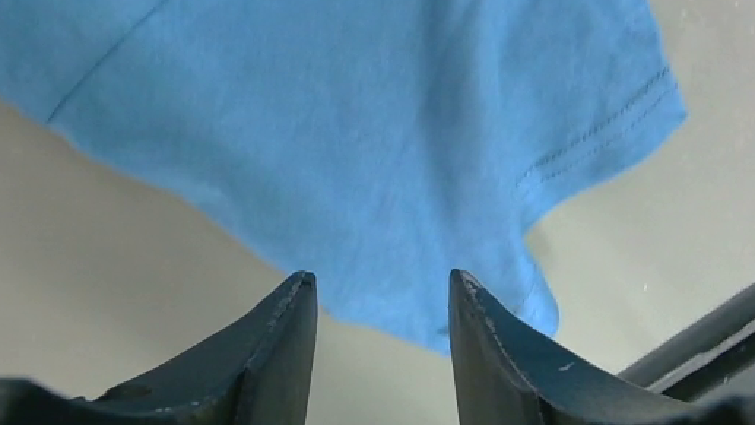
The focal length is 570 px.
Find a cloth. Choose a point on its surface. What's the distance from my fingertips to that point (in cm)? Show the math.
Where the fingertips would meet: pixel (380, 286), depth ≈ 14.9 cm
Cloth: pixel (374, 62), depth ≈ 19.1 cm
Forward = object depth - fingertip depth = 19.1 - 14.9 = 4.2 cm
Right of the fingertips ≈ -0.2 cm
Down from the fingertips ≈ -7.0 cm
Distance = sqrt(forward^2 + right^2 + down^2) = sqrt(4.2^2 + (-0.2)^2 + (-7.0)^2) = 8.2 cm
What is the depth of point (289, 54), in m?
0.187
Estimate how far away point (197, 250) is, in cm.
21.6
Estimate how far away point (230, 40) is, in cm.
18.3
